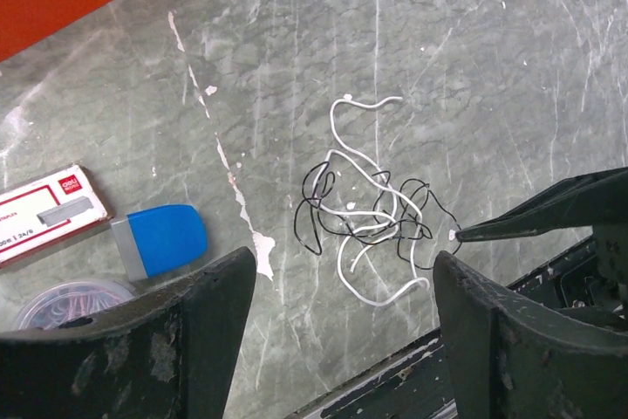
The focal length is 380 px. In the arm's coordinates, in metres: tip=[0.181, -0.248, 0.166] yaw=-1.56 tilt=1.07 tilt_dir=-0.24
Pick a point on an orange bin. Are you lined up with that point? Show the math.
Orange bin: pixel (23, 19)
Going straight down, the gripper lands at: (267, 257)
Offset right in the picture ≈ -0.156 m
Offset up in the picture ≈ 0.139 m
Picture right, in the arm's axes = (cos(yaw), sin(yaw)) = (cos(-1.56), sin(-1.56)) = (0.011, -1.000)
Picture up, in the arm's axes = (-sin(yaw), cos(yaw)) = (1.000, 0.011)
Move = offset right × picture right + offset up × picture up = -0.156 × (0.011, -1.000) + 0.139 × (1.000, 0.011) = (0.137, 0.158) m
Goal = tip + move = (0.181, -0.248) + (0.137, 0.158) = (0.318, -0.090) m
Distance to move = √(0.137² + 0.158²) = 0.209 m
Lined up (within 0.02 m)? 0.209 ≥ 0.02, so no
